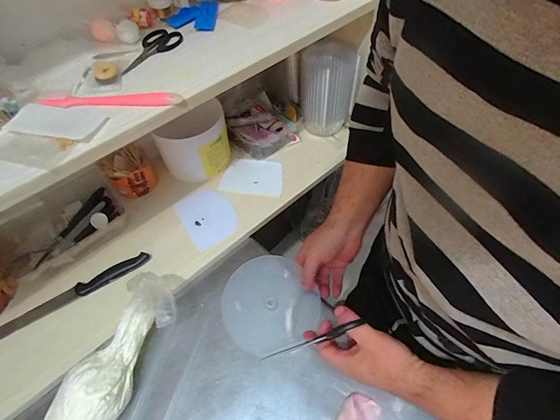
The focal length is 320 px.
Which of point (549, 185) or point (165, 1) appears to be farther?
point (165, 1)

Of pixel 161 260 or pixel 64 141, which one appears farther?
pixel 161 260

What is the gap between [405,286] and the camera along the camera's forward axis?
1.165 feet

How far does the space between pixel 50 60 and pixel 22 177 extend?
22.6 centimetres

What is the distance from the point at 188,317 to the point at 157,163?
322 mm

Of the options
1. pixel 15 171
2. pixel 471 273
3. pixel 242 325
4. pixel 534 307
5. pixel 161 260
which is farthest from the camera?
pixel 161 260

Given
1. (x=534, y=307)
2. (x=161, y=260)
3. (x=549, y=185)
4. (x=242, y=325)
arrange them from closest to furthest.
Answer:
(x=549, y=185), (x=534, y=307), (x=242, y=325), (x=161, y=260)

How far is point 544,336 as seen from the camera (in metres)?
0.21

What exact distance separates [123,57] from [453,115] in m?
0.43

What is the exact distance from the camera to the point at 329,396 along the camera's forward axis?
0.44 metres

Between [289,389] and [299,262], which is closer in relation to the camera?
[289,389]

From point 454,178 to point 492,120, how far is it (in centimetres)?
4.9

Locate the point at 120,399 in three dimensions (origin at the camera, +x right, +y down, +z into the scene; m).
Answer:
(-0.208, 0.248, 0.411)

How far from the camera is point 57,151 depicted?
13.29 inches

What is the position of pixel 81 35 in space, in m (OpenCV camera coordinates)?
(-0.289, -0.254, 0.457)

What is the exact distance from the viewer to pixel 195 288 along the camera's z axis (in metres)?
0.54

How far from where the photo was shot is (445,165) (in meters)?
0.24

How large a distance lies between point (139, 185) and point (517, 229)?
59.8cm

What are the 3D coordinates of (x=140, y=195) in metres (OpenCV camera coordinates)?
(-0.282, -0.028, 0.639)

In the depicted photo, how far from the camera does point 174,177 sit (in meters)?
0.68

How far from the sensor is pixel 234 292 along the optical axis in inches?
19.96

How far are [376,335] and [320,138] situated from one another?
0.48 meters

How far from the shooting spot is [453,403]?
30.7 cm
